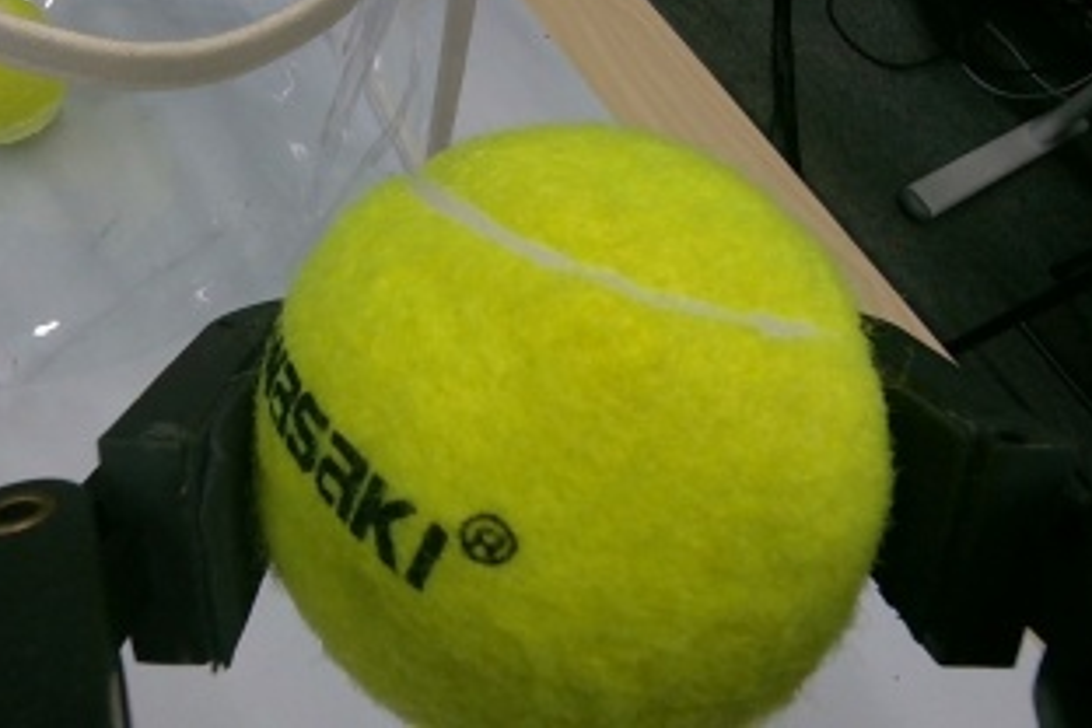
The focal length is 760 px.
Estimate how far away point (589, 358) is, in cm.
6.1
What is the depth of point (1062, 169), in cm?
140.4
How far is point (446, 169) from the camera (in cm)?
7.8
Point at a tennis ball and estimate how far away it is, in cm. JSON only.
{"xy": [572, 439], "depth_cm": 6.0}
